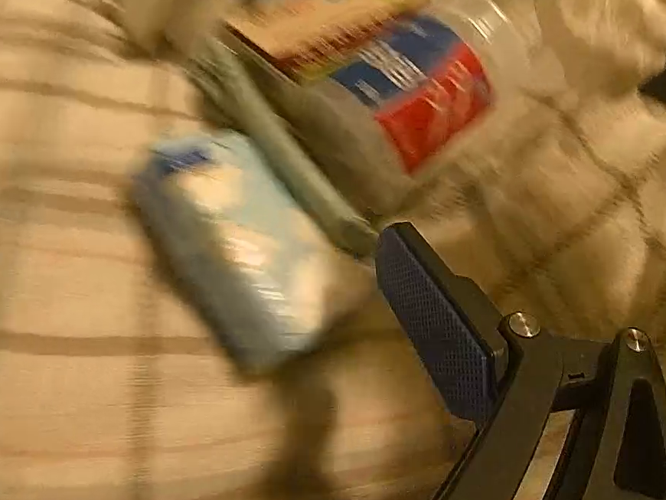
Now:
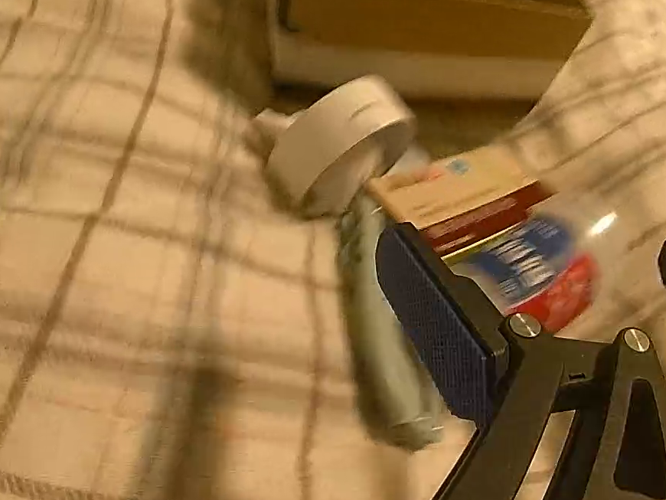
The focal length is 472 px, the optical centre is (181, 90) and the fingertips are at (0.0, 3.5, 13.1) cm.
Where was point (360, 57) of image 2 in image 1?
out of view
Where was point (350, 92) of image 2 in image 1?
out of view
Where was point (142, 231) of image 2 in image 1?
out of view
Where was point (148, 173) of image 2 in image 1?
[0, 41]
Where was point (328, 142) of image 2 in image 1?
out of view
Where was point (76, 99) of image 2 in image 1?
out of view
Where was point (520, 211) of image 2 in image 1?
[392, 20]
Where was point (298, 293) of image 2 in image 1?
[142, 119]
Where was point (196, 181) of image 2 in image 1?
[47, 41]
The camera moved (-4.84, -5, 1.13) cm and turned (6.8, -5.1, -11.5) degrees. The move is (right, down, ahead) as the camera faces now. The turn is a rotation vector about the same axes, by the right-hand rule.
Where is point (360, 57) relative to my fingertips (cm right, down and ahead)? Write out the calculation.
Same point in image 1: out of view, so can't triangulate
Depth by eye ≈ 27.2 cm
Right of the camera ≈ 10.9 cm
Down from the camera ≈ -2.0 cm
Offset = (right, down, depth) − fingertips = (10.9, -2.0, 27.2) − (0.0, 3.5, 13.1) = (10.9, -5.5, 14.1) cm
If I closed now, would that point be between the fingertips? no
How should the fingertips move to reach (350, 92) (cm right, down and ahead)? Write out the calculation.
Same point in image 1: out of view, so can't triangulate
Depth by eye ≈ 22.2 cm
Right of the camera ≈ 8.4 cm
Down from the camera ≈ 0.1 cm
Offset = (right, down, depth) − fingertips = (8.4, 0.1, 22.2) − (0.0, 3.5, 13.1) = (8.4, -3.4, 9.1) cm
If I closed now, would that point be between the fingertips? no
